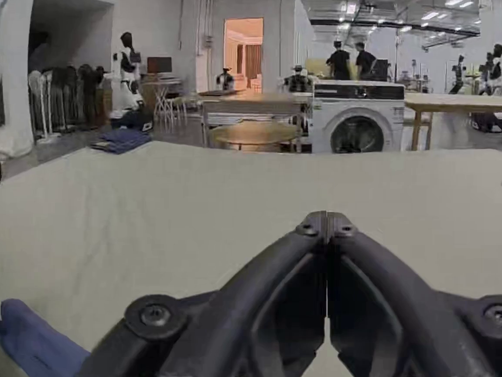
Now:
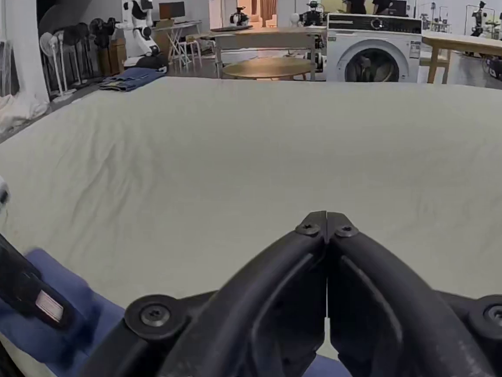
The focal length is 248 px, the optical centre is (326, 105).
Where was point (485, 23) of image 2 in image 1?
[465, 76]
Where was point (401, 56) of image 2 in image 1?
[385, 122]
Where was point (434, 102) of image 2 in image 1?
[420, 170]
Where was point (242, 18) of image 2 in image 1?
[228, 79]
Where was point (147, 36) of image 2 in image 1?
[134, 90]
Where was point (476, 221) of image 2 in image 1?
[464, 288]
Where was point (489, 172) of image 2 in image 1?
[475, 239]
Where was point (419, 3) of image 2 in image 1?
[400, 60]
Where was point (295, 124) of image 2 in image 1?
[287, 203]
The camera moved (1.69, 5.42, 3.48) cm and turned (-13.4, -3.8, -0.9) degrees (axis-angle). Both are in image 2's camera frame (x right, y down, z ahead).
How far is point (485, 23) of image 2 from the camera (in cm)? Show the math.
In image 1: (465, 76)
Lens distortion: too large to triangulate
Depth by eye ≈ 538.2 cm
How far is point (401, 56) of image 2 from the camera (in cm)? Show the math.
In image 1: (385, 122)
Lens distortion: small
Corrected for the turn = (385, 122) rotated by (13.4, 3.8, 0.9) degrees = (404, 64)
Shift in y = 64 - 56 = 8 px, too small to triangulate
Depth by eye ≈ 145.9 cm
